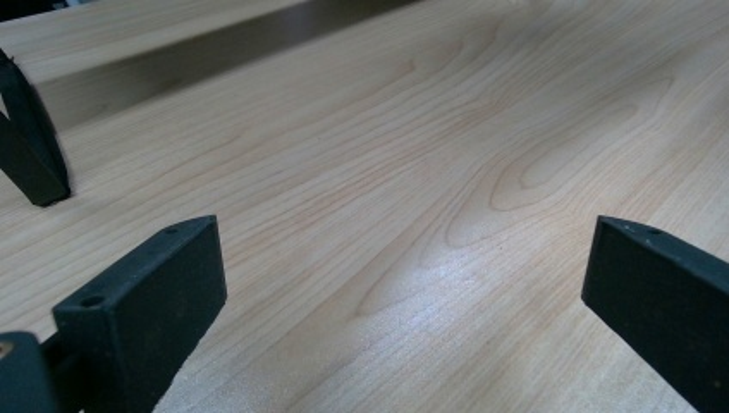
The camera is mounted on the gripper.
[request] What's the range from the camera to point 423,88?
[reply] ~174 mm
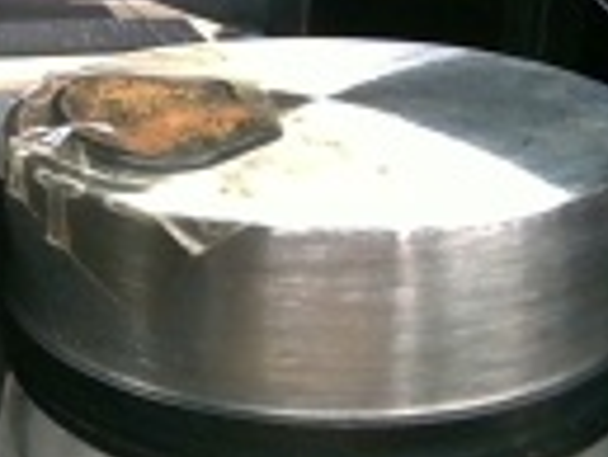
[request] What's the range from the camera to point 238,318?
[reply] ~72 mm
